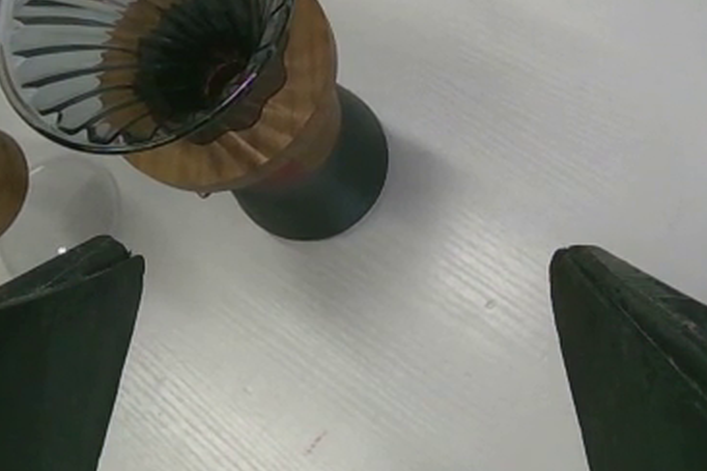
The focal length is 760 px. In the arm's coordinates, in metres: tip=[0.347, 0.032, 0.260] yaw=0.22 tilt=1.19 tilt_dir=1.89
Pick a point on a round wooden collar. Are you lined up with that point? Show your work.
Round wooden collar: at (298, 126)
Where the gripper would land if lowered vertically: (465, 343)
Offset right in the image ≈ -0.048 m
Offset up in the image ≈ 0.070 m
Image right, in the arm's axes = (cos(yaw), sin(yaw)) = (cos(0.22), sin(0.22)) = (0.976, 0.218)
Image up, in the arm's axes = (-sin(yaw), cos(yaw)) = (-0.218, 0.976)
Move = offset right × image right + offset up × image up = -0.048 × (0.976, 0.218) + 0.070 × (-0.218, 0.976) = (-0.062, 0.058) m
New position = tip + move = (0.347, 0.032) + (-0.062, 0.058) = (0.285, 0.090) m
Length of the move = √((-0.062)² + 0.058²) = 0.085 m
Lined up (within 0.02 m)? 0.085 ≥ 0.02, so no
